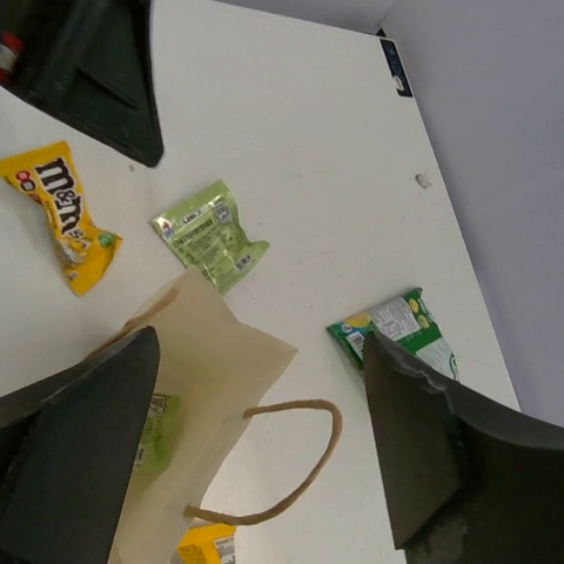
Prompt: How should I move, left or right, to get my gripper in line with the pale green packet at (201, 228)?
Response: left

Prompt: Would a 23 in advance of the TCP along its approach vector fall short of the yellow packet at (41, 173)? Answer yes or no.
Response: No

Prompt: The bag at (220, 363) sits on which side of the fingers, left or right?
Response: left

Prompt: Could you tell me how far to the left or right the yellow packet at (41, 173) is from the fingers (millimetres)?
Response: left 206

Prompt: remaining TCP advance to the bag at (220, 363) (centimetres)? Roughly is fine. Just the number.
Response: 5

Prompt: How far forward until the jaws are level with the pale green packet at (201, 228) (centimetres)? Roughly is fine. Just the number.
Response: 28

